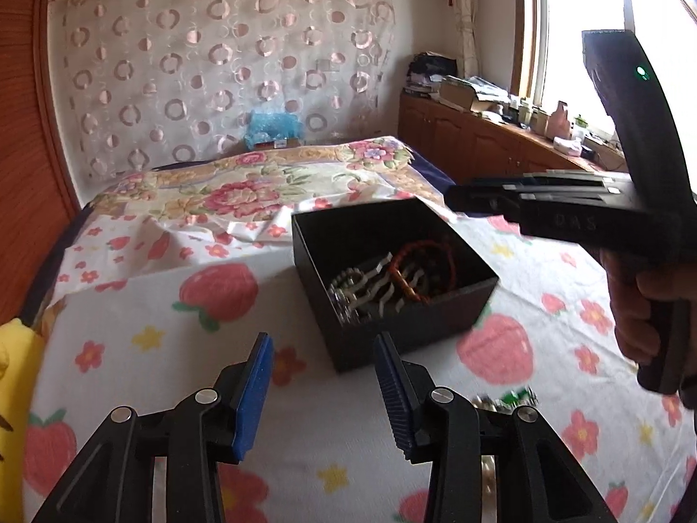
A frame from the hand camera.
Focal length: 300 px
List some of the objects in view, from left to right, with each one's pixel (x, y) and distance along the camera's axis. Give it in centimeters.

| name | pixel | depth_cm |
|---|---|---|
| blue plastic bag | [262, 128] | 181.2 |
| black open box | [326, 242] | 27.2 |
| brown bead bracelet | [395, 273] | 23.5 |
| black bag | [427, 64] | 164.1 |
| cardboard box | [457, 93] | 145.8 |
| wooden cabinet | [465, 146] | 153.1 |

